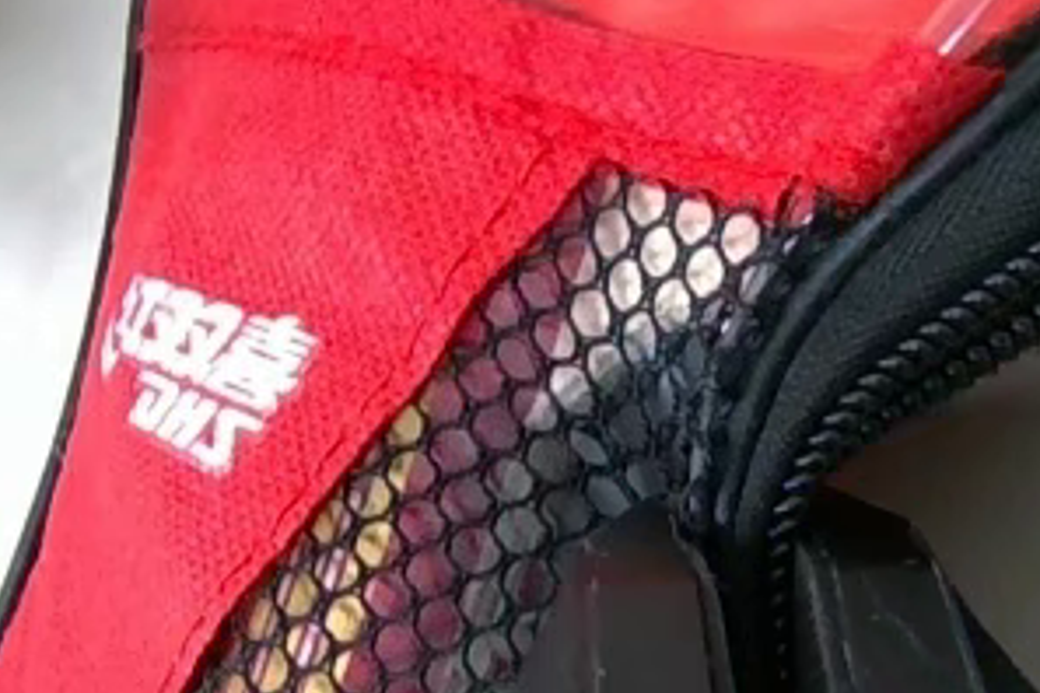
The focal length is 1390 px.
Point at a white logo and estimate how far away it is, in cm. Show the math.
Pixel: (218, 365)
Opposite edges: (160, 442), (229, 305)
Apparent size = √((229 − 160)² + (442 − 305)²) = 153 px
Physical size ≈ 1.4 cm
Distance = focal length × physical size / apparent size = 1390 × 1.4 / 153 = 12.7 cm
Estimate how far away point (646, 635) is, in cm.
7.4
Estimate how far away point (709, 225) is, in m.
0.093
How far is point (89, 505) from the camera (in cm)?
13.6
